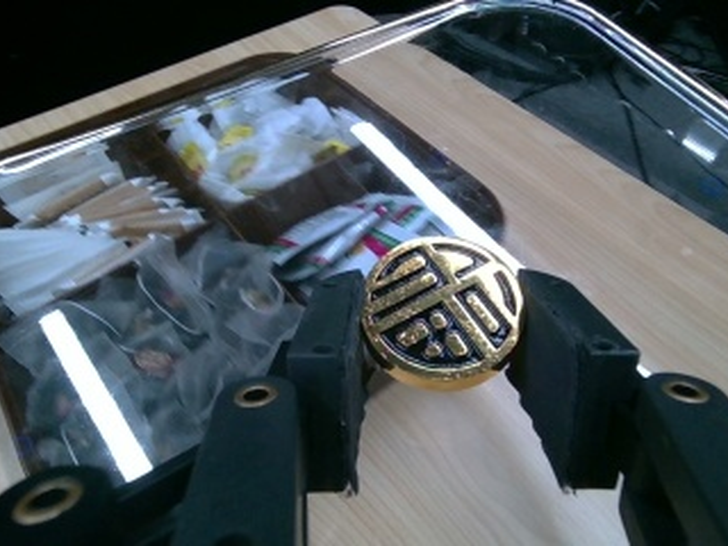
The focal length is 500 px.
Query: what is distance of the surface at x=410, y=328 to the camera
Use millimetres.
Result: 92 millimetres
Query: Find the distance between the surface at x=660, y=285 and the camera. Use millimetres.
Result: 311 millimetres
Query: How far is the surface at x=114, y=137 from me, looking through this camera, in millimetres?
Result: 348 millimetres
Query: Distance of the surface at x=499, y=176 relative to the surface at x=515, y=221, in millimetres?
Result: 49 millimetres
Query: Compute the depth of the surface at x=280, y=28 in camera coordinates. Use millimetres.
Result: 531 millimetres
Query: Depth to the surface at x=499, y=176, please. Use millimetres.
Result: 382 millimetres
